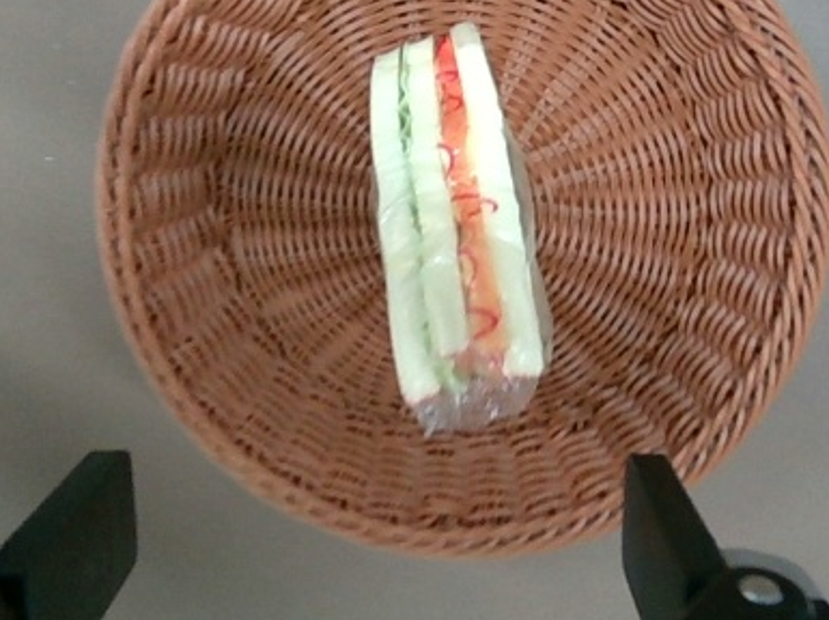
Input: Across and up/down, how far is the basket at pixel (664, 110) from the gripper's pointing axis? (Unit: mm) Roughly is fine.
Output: right by 106, up by 57
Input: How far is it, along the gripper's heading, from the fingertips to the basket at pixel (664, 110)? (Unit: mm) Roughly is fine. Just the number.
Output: 206
